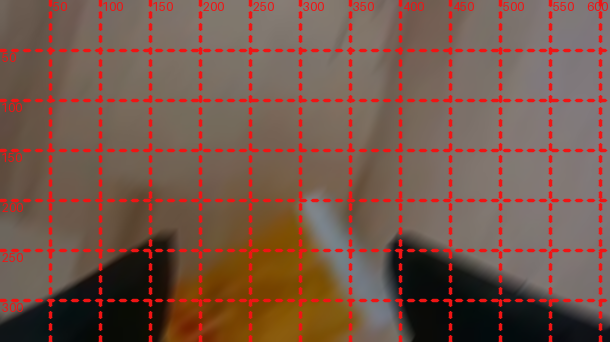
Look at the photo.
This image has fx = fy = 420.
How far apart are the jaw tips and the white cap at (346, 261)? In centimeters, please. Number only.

5.6

